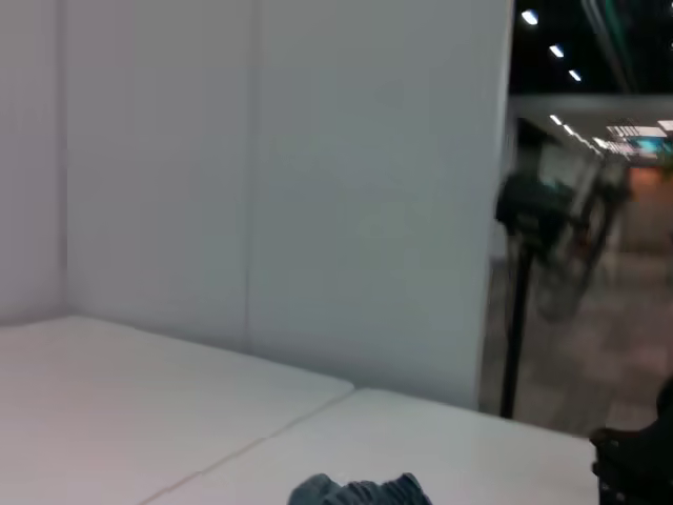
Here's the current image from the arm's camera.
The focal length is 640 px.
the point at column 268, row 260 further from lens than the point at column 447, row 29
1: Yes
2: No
1
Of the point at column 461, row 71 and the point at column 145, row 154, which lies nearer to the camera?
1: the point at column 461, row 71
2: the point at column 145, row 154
1
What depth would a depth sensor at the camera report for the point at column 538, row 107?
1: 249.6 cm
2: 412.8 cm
2
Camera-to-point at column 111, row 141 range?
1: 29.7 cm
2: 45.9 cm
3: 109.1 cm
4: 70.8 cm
3
